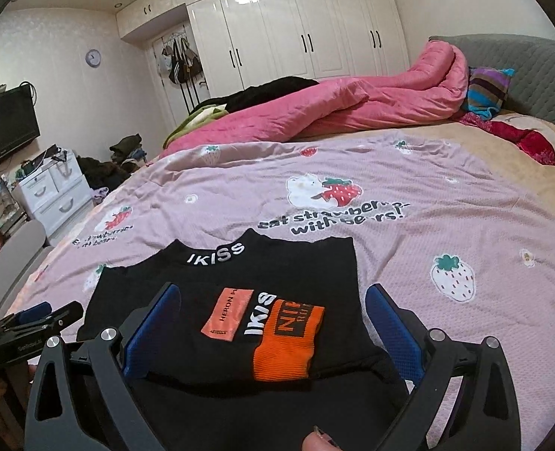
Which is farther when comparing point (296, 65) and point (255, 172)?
point (296, 65)

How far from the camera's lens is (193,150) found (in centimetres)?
65.0

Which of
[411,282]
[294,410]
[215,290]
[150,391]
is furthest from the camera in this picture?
[215,290]

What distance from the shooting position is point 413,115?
77.1 cm

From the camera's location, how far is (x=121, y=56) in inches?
72.31

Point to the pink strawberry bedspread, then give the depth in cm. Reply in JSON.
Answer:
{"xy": [425, 238], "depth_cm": 27.1}

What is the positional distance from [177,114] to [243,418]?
11.840ft

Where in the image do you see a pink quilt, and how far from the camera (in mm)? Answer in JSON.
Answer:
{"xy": [350, 103], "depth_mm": 812}

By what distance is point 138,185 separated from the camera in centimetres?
67.4

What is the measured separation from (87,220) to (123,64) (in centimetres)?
273.3

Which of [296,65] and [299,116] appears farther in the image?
[296,65]

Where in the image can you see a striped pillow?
[488, 88]

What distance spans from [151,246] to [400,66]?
2966 mm

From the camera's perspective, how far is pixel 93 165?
1.391 m

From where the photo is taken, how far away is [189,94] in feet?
8.870

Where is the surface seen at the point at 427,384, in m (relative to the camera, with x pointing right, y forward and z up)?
(0.043, 0.043, -0.046)

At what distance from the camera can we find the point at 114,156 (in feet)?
6.134

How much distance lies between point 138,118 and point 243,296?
3.103m

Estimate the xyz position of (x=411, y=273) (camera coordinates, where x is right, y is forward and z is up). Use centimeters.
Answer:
(16.0, 23.8, -5.7)

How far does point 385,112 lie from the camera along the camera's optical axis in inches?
30.98
